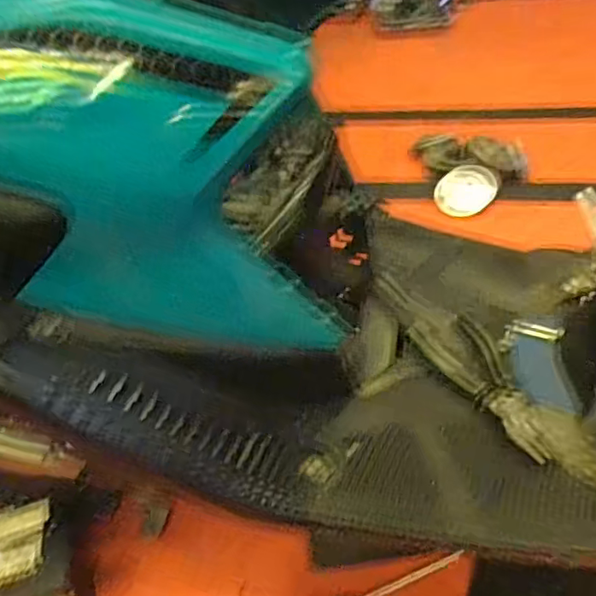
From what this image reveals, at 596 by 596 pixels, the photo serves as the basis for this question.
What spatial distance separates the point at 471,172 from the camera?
124.3 cm

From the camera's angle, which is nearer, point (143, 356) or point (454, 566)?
point (143, 356)

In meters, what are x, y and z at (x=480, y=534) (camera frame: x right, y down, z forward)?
(0.151, 0.195, 0.451)

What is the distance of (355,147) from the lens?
6.390 feet

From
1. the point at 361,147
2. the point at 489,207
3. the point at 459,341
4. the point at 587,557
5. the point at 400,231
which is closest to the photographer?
the point at 587,557

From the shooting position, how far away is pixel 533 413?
0.509m

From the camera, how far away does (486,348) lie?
56.5 cm

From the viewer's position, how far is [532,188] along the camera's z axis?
131.7cm

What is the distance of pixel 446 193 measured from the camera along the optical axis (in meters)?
1.270

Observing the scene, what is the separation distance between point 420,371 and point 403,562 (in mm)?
275

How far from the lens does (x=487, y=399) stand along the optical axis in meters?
0.509

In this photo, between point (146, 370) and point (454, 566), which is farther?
point (454, 566)

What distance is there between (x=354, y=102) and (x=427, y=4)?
29.95 inches

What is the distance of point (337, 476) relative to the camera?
45.2 cm

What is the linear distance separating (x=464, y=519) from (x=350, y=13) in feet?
8.516

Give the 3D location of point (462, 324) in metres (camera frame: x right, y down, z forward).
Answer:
(0.178, 0.029, 0.591)

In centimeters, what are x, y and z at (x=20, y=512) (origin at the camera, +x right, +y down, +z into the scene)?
(-35.3, 27.3, 69.3)

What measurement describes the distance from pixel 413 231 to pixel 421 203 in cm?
65.6

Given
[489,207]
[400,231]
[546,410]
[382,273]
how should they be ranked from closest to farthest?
[546,410] → [382,273] → [400,231] → [489,207]

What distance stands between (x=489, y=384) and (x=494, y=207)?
852mm

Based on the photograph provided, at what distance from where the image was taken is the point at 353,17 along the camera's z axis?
252.6 centimetres

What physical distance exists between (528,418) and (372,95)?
5.585ft

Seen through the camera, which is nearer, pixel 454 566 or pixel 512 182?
pixel 454 566
